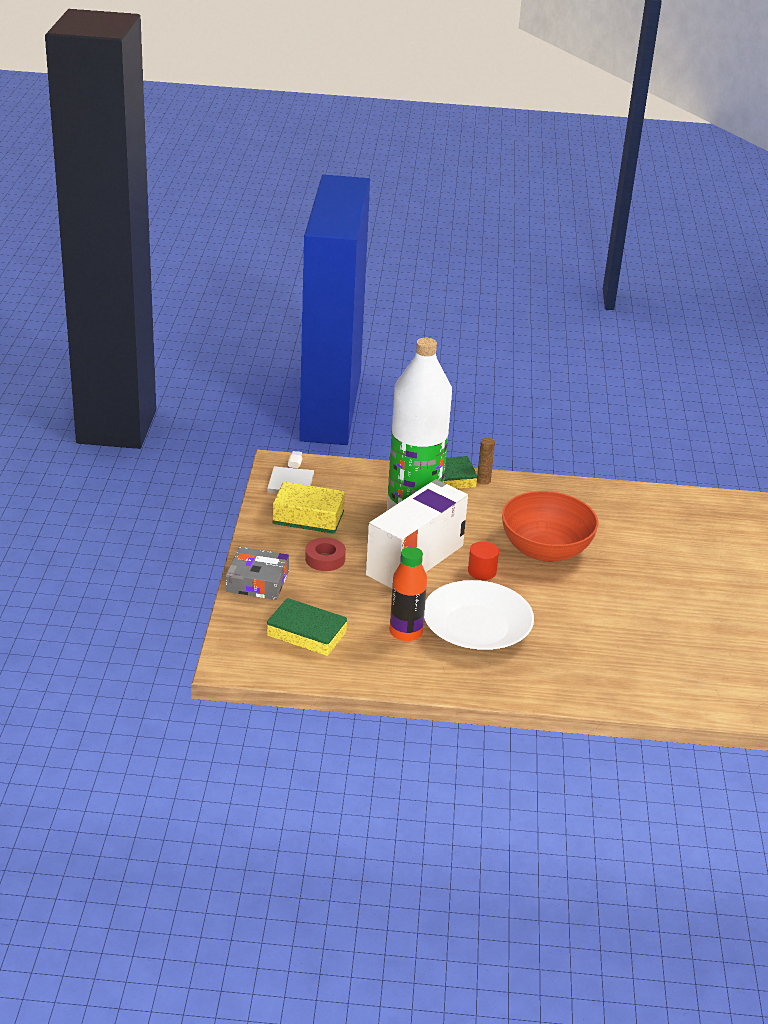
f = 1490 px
Depth to point (571,550), please.
226 cm
Need depth of the bottle at (408,596) from the camera.
209 cm
Depth of the cylinder at (485,461) from the viewer?
246 cm
How far apart, point to point, are the sponge at (307,626) and the cylinder at (485,461)?
51 cm
How far would I have to move to get from point (441,265) to the bottle at (408,596) in a straight line?
322 cm
